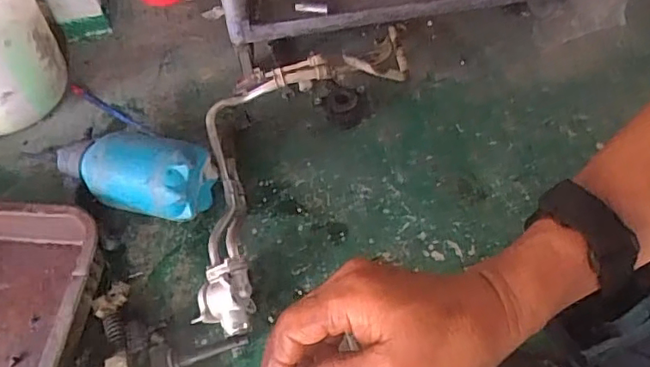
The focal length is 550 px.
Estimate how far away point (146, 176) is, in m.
0.894
